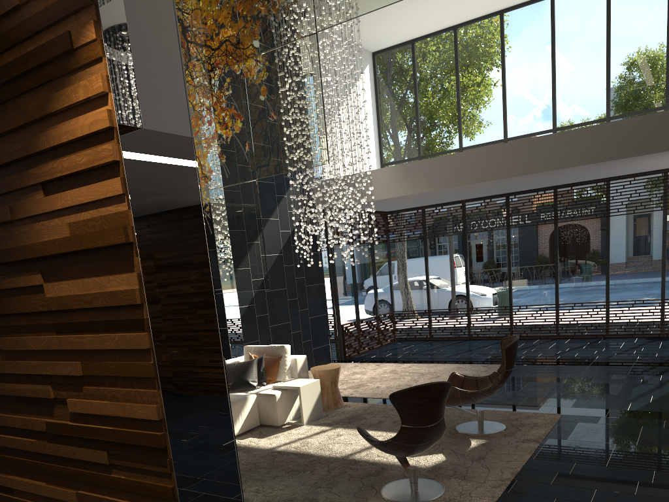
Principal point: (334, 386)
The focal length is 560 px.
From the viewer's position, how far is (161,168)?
1799 millimetres

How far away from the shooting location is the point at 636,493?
3934mm

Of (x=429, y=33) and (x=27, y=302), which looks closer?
(x=27, y=302)

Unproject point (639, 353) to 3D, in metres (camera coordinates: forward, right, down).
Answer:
(8.70, 4.71, -0.51)

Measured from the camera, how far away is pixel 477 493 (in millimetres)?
4178

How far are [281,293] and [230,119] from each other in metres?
6.35

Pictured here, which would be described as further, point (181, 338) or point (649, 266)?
point (649, 266)

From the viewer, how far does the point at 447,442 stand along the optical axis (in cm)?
539

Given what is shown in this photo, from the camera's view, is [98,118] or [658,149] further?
[658,149]

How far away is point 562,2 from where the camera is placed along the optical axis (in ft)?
31.4

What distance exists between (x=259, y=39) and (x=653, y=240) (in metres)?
9.06

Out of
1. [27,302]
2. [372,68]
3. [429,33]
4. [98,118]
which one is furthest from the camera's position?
[372,68]

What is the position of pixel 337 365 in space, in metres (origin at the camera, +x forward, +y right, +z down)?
(7.19, 0.04, -0.26)

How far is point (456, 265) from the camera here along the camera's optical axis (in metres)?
11.6

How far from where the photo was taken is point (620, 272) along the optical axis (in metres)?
10.0

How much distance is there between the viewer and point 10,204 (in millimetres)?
2008

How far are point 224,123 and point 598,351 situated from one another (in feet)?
25.9

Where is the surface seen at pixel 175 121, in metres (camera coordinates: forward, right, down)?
(1.84, -0.52, -0.87)

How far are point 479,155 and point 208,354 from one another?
25.9ft

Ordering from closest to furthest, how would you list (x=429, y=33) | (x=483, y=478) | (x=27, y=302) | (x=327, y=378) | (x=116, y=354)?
(x=116, y=354)
(x=27, y=302)
(x=483, y=478)
(x=327, y=378)
(x=429, y=33)

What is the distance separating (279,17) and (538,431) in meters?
4.18

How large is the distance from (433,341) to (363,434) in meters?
8.09

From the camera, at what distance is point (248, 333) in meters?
8.61
